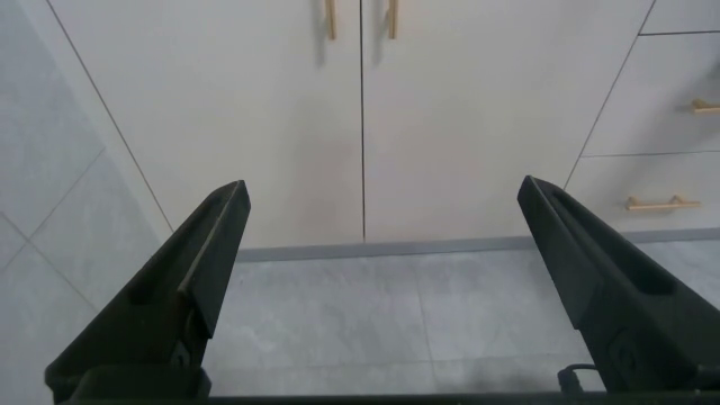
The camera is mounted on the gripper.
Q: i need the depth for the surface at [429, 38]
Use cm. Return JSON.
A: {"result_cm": 50.4}
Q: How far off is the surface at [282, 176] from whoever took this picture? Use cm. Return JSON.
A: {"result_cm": 65.9}
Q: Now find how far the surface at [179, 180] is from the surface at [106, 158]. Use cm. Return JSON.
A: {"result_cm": 11.3}
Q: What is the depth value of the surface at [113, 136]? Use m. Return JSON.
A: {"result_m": 0.566}
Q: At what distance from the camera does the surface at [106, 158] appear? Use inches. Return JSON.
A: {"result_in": 22.7}
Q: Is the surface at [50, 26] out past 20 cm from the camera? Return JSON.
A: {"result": true}
